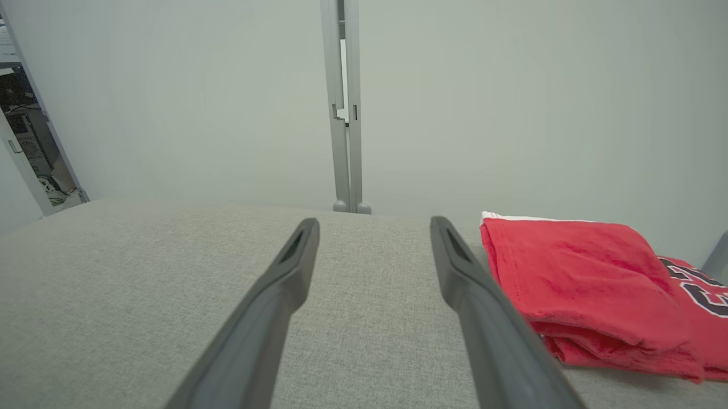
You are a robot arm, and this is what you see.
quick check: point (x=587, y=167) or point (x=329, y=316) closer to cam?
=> point (x=329, y=316)
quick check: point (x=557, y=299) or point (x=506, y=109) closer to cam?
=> point (x=557, y=299)
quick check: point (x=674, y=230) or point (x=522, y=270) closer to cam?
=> point (x=522, y=270)
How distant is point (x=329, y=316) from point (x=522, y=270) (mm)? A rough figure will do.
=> 180
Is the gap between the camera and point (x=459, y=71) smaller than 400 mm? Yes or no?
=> no
